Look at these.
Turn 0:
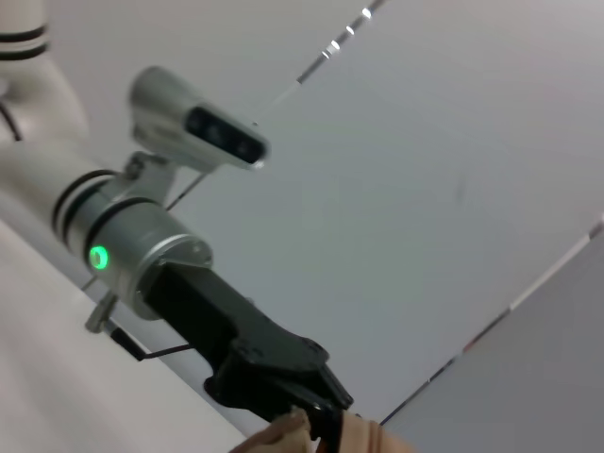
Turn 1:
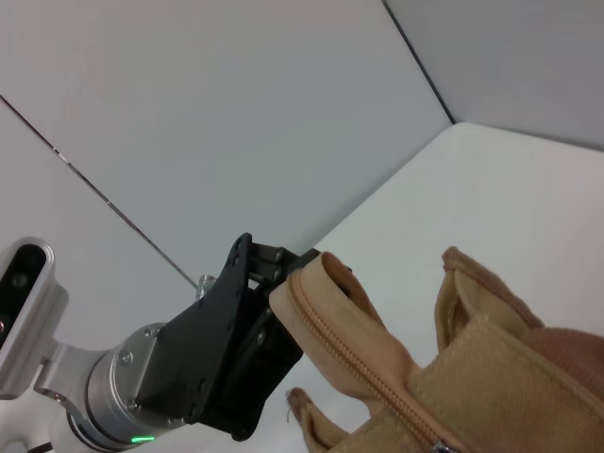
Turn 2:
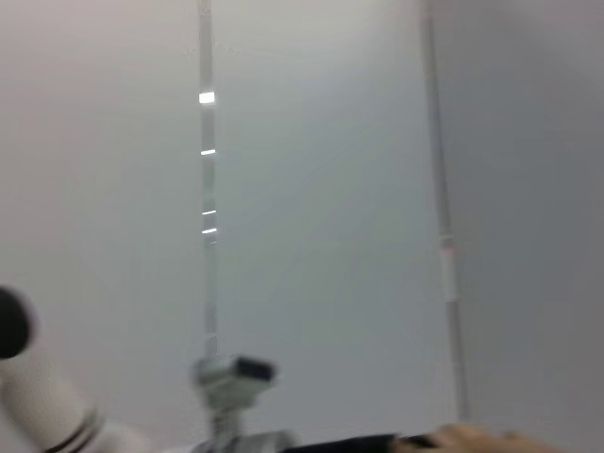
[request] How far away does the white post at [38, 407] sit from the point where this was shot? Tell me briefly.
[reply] It's roughly 49.8 centimeters from the lens.
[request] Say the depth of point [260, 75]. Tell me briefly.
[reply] I'd estimate 95.4 centimeters.
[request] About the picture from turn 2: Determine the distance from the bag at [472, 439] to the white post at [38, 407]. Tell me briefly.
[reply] Around 36.1 centimeters.
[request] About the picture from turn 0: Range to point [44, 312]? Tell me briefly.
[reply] 58.0 centimeters from the camera.
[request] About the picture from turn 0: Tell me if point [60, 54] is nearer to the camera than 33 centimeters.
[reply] no
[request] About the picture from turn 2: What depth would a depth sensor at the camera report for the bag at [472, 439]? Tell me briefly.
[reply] I'd say 40.8 centimeters.
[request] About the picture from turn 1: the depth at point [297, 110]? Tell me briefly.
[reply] About 70.9 centimeters from the camera.
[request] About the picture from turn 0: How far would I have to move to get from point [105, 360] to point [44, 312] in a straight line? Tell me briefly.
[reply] About 7.8 centimeters, straight-line.
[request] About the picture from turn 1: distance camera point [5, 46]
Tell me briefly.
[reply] 58.2 centimeters.
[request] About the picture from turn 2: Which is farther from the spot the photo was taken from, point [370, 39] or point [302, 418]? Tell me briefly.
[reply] Point [370, 39] is more distant.
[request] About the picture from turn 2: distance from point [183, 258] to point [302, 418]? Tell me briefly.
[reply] Straight line: 30.6 centimeters.
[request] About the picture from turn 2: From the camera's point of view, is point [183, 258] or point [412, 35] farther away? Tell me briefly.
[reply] Point [412, 35], it's more distant.
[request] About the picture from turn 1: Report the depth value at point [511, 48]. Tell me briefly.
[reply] 55.4 centimeters from the camera.
